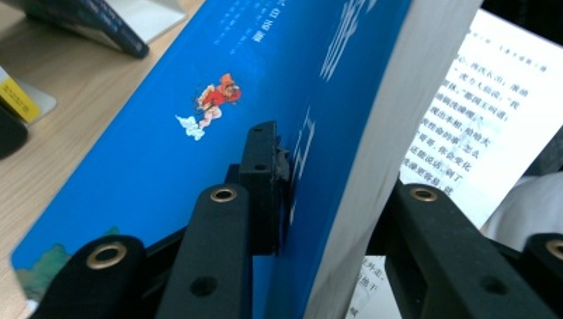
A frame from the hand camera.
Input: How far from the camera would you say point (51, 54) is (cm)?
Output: 30.5 cm.
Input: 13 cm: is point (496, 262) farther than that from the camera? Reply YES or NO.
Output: NO.
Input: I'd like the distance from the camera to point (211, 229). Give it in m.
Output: 0.065 m.
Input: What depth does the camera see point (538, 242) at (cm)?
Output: 6.3 cm.
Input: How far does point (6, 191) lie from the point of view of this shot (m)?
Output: 0.215 m.
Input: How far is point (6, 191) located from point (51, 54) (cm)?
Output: 16.1 cm.
